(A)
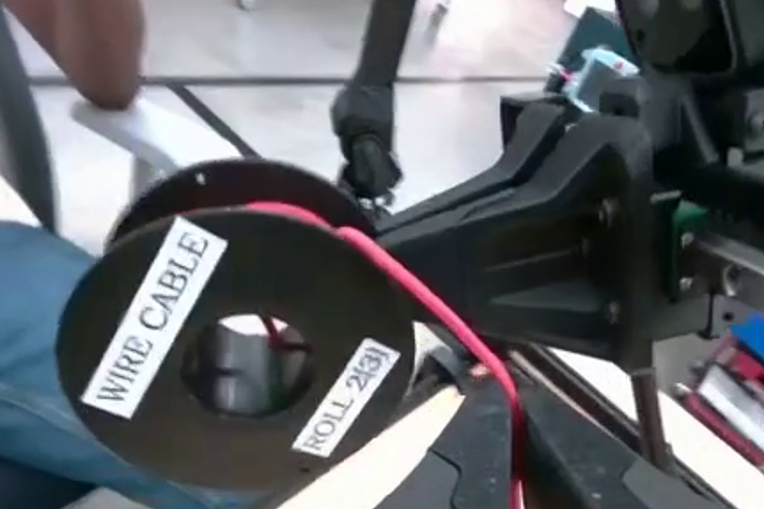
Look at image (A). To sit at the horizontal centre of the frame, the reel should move right.
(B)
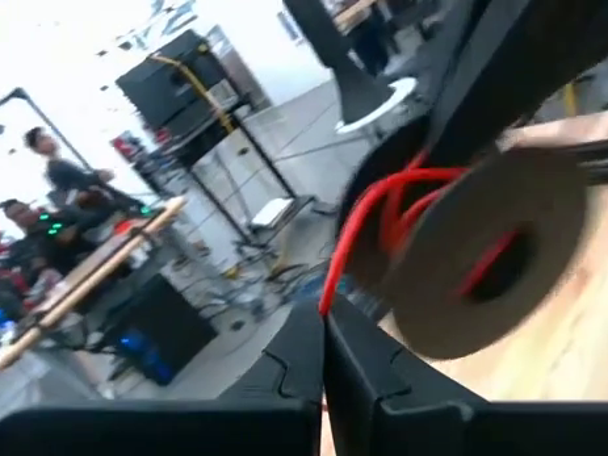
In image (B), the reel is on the right.
